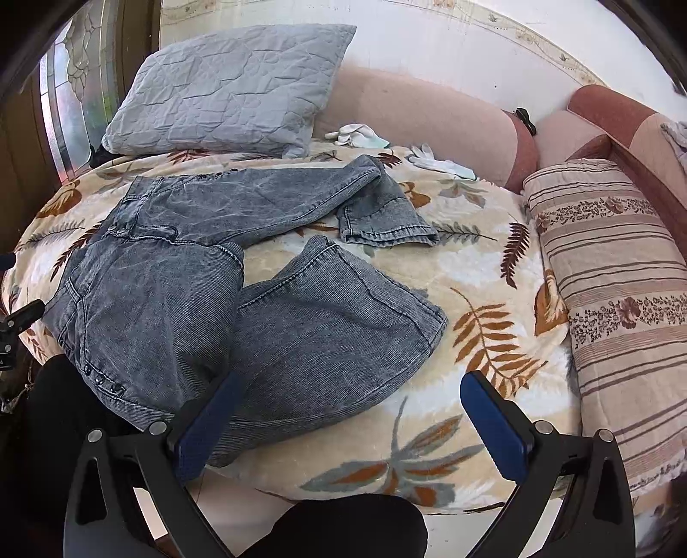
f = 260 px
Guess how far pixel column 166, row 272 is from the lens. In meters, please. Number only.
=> 0.234
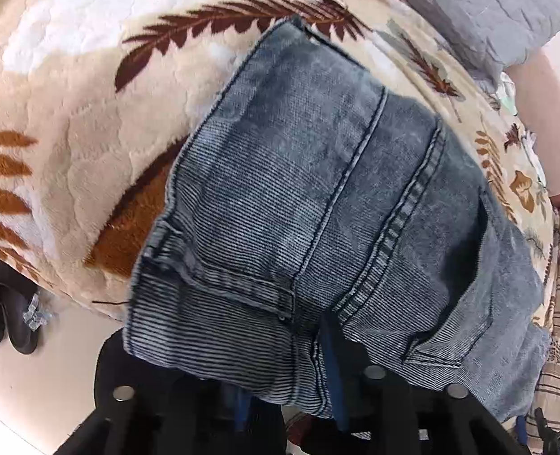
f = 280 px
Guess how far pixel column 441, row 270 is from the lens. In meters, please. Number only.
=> 0.138
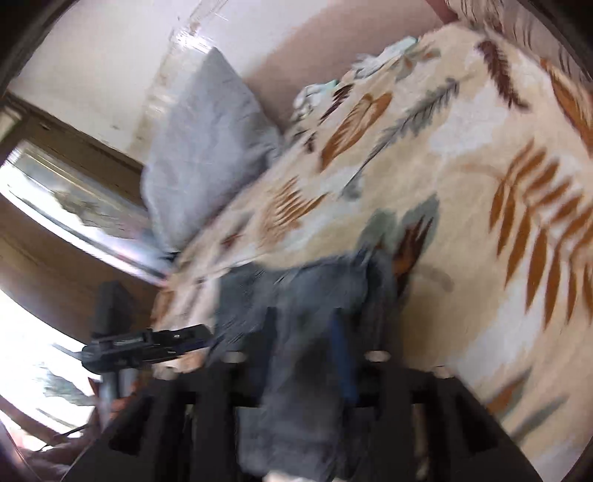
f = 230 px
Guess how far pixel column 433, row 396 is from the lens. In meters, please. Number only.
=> 0.058
